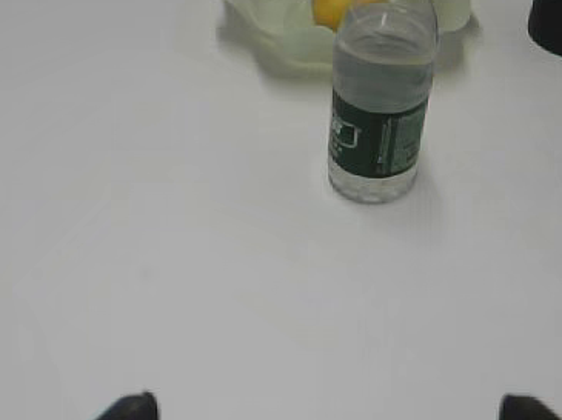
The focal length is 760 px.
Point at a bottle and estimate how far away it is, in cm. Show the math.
Position in the image: (388, 31)
Edge pixels: (334, 50), (433, 64)
Size in the image = √((433 − 334)² + (64 − 50)²) = 100 px
True size ≈ 5.5 cm
Depth = focal length × true size ÷ size in the image = 760 × 5.5 ÷ 100 = 41.8 cm
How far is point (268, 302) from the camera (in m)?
0.44
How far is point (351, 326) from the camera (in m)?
0.43
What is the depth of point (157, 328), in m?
0.42
